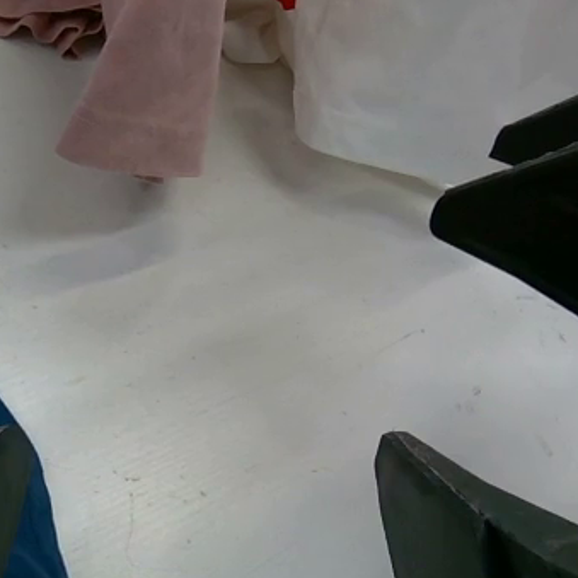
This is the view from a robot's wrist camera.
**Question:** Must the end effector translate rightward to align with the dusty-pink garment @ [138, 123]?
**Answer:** No

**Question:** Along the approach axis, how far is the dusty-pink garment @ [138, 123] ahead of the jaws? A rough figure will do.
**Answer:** 18 cm

